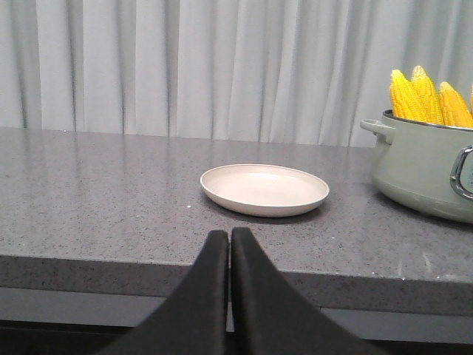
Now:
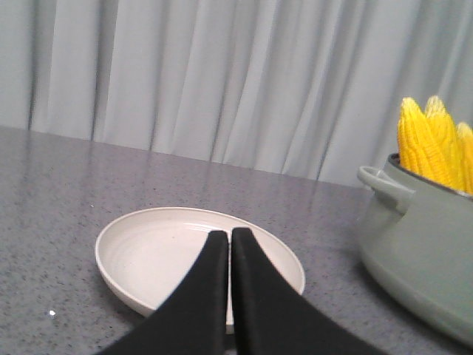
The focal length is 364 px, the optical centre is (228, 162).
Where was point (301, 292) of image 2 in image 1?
[325, 198]
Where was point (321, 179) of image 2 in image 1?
[350, 145]
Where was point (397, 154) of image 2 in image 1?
[391, 110]
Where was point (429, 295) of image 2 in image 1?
[411, 190]
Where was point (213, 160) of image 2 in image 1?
[261, 140]
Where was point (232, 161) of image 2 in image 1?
[276, 139]
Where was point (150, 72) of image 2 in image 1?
[205, 79]
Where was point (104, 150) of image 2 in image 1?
[180, 142]
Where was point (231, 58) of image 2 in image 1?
[266, 59]
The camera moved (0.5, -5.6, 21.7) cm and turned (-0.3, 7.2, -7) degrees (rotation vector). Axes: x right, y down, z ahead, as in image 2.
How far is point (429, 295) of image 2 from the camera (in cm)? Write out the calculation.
Match in image 1: (411, 190)
Lens distortion: small
Corrected for the turn = (411, 190) rotated by (0.3, -7.2, 7) degrees = (353, 205)
Disparity in y = 205 - 295 = -90 px
Pixels from centre = 205 - 162 = 43 px
Depth = (focal length * move down - pixels from centre * move ahead) / disparity = (364 * (-5.6) - 43 * 21.7) / (-90) = (-2038.4 - 933.1) / (-90) = -2971.5 / (-90) = 33.0 cm
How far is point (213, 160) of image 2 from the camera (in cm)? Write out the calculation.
Match in image 1: (261, 140)
Lens distortion: small
Corrected for the turn = (261, 140) rotated by (0.3, -7.2, 7) degrees = (218, 140)
Disparity in y = 140 - 160 = -20 px
Pixels from centre = 140 - 162 = -22 px
Depth = (focal length * move down - pixels from centre * move ahead) / disparity = (364 * (-5.6) - (-22) * 21.7) / (-20) = (-2038.4 - (-477.4)) / (-20) = -1561 / (-20) = 78.0 cm
